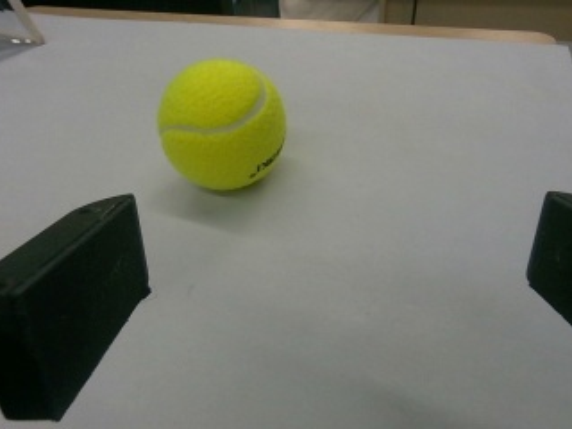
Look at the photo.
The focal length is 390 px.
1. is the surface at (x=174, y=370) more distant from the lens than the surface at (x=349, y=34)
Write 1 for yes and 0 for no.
0
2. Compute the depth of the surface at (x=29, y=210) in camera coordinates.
223 mm.
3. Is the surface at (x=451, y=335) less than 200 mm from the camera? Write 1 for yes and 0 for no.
1
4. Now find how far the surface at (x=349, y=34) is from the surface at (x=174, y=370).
361 mm.
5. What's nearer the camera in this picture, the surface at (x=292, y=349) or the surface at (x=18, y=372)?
The surface at (x=18, y=372).
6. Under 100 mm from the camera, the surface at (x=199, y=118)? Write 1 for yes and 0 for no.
0
